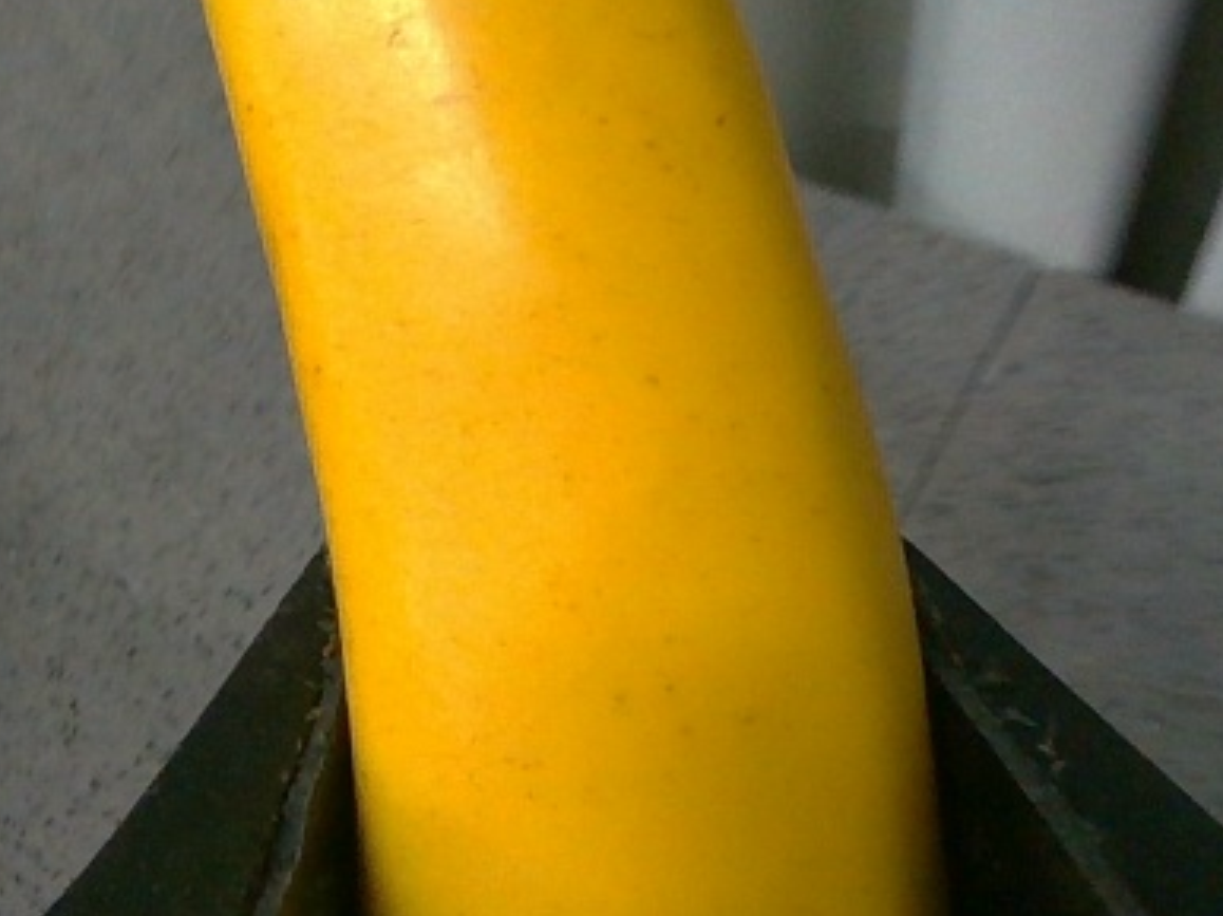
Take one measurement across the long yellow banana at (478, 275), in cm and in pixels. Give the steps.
Real span ≈ 3.2 cm
Opposite edges: (282, 310), (800, 220)
Span in pixels = √((800 − 282)² + (310 − 220)²) = 526 px
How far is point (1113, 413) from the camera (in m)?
0.293
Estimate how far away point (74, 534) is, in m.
0.334
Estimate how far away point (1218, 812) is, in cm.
23.7
